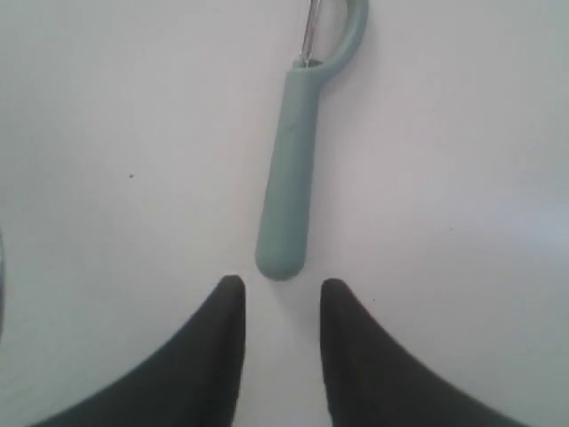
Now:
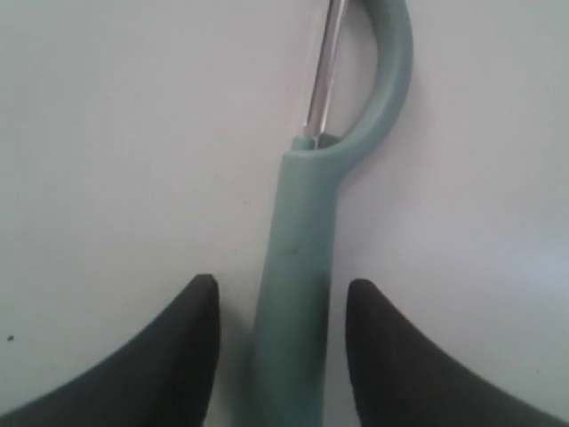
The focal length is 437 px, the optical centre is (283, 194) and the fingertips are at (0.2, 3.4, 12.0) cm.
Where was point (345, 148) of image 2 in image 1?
[326, 66]
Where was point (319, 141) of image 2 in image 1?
[309, 63]
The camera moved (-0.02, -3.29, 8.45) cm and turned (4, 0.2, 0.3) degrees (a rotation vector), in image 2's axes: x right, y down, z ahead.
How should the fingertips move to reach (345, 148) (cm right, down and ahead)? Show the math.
In image 1: (326, 66)
Lens distortion: small
Without the rotation = (326, 66) rotated by (-4, -0.2, -0.3) degrees = (323, 98)
Disparity in y = 98 - 148 = -50 px
Pixels from centre = 98 - 194 = -96 px
Depth = (focal length * move down - pixels from centre * move ahead) / disparity = (437 * (-3.29) - (-96) * 8.45) / (-50) = (-1437.73 - (-811.2)) / (-50) = -626.53 / (-50) = 12.5 cm
Right of the camera = (x - centre x) * depth / focal length = (345 - 283) * 12.5 / 437 = 1.8 cm
Down from the camera = (y - centre y) * depth / focal length = (148 - 194) * 12.5 / 437 = -1.3 cm
From the fingertips = (right, down, depth) - fingertips = (1.8, -1.3, 12.5) - (0.2, 3.4, 12.0) = (1.6, -4.7, 0.5) cm
Between the fingers? no
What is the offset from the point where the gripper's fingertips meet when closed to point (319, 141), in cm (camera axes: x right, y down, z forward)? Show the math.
In image 1: (309, 63)
Lens distortion: small
Without the rotation = (309, 63) rotated by (-4, -0.2, -0.3) degrees = (306, 96)
Disparity in y = 96 - 141 = -45 px
Pixels from centre = 96 - 194 = -98 px
Depth = (focal length * move down - pixels from centre * move ahead) / disparity = (437 * (-3.29) - (-98) * 8.45) / (-45) = (-1437.73 - (-828.1)) / (-45) = -609.63 / (-45) = 13.5 cm
Right of the camera = (x - centre x) * depth / focal length = (319 - 283) * 13.5 / 437 = 1.1 cm
Down from the camera = (y - centre y) * depth / focal length = (141 - 194) * 13.5 / 437 = -1.6 cm
From the fingertips = (right, down, depth) - fingertips = (1.1, -1.6, 13.5) - (0.2, 3.4, 12.0) = (0.9, -5.0, 1.5) cm
Between the fingers? no
